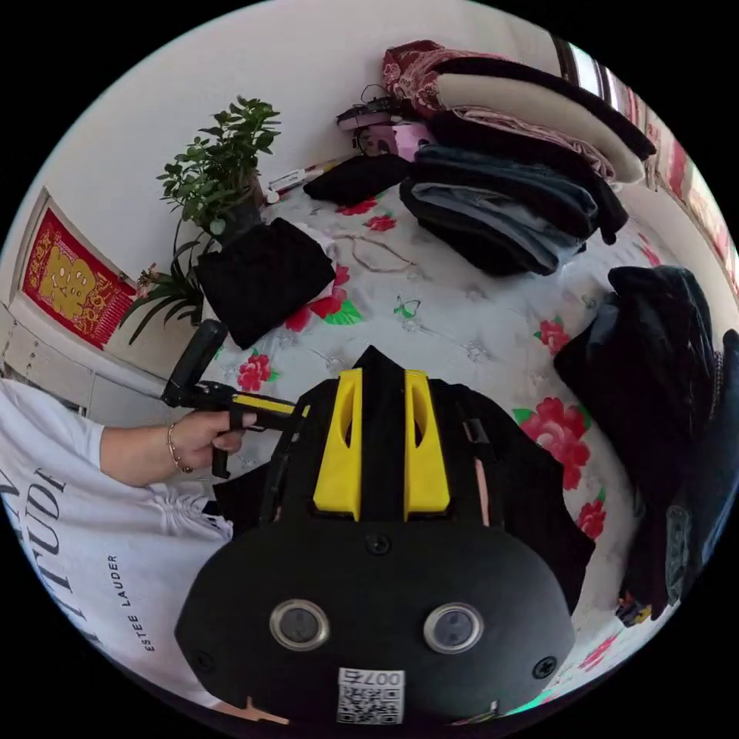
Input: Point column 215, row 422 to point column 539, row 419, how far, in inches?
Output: 17.2 inches
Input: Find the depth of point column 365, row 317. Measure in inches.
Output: 15.1 inches
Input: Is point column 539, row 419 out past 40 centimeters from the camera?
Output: no
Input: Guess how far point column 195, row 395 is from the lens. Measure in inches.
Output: 7.8 inches
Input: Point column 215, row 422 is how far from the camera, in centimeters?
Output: 20.2 centimeters
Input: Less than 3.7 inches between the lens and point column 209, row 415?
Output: no
